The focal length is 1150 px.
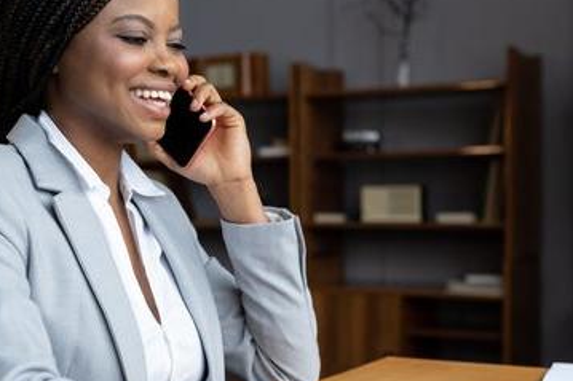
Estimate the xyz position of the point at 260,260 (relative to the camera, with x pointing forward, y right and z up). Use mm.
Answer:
(1781, -40, -109)

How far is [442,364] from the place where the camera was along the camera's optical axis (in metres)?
2.14

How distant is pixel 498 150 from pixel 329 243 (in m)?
1.10

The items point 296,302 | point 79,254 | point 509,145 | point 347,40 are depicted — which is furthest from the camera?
point 347,40

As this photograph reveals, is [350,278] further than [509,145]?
Yes

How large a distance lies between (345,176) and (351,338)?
0.95 m

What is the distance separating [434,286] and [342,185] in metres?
0.71

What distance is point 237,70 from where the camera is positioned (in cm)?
586

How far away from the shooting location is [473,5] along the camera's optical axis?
5607 millimetres

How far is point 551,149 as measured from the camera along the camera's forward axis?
5451 millimetres

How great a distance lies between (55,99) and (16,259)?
37cm

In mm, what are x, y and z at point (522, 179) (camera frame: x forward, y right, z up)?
(5201, 1056, 49)

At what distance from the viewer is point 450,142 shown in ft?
18.6

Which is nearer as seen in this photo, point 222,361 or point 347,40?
point 222,361

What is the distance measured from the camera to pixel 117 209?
175 centimetres

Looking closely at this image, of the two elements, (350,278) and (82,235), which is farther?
(350,278)

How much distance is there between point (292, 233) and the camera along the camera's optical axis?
180 cm

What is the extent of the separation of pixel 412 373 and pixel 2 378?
3.21 feet

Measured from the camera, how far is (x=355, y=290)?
5.37 metres

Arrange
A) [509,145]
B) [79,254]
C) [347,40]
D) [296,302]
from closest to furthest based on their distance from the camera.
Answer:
[79,254] < [296,302] < [509,145] < [347,40]

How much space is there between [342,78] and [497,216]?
1173 millimetres

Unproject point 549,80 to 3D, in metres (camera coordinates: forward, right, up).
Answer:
(5.45, 1.23, 0.51)

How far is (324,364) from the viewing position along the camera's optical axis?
546 centimetres
